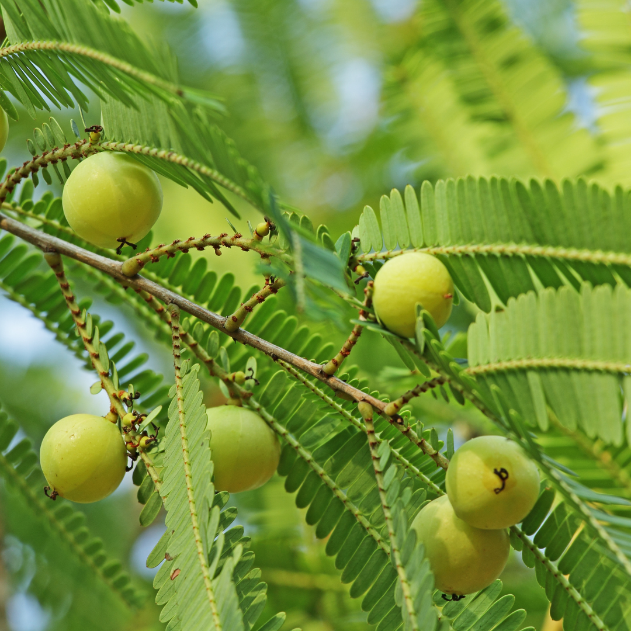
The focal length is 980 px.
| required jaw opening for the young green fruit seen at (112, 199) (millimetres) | 26 |
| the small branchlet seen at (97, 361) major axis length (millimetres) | 72 |
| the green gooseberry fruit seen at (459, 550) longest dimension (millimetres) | 25 |
